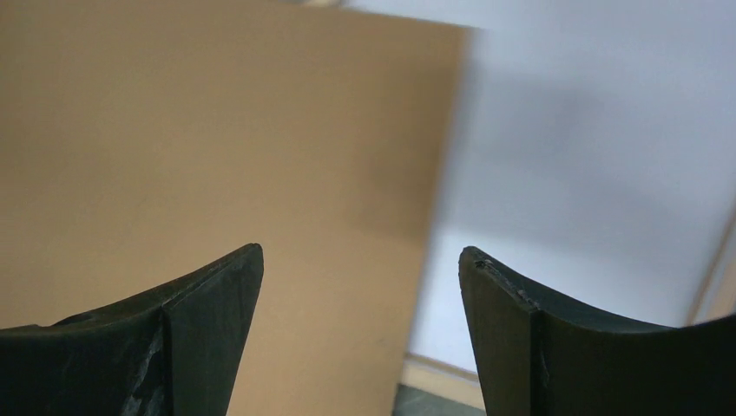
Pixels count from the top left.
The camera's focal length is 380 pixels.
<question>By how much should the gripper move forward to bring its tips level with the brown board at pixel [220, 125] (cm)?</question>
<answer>Roughly 14 cm ahead of the tips.</answer>
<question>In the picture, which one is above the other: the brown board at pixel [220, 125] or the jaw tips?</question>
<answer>In the picture, the brown board at pixel [220, 125] is above the jaw tips.</answer>
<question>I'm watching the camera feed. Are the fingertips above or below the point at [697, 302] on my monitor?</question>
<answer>The fingertips appear above the point at [697, 302] in the shot.</answer>
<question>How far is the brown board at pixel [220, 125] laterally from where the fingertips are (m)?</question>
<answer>About 0.11 m to the left, I think.</answer>
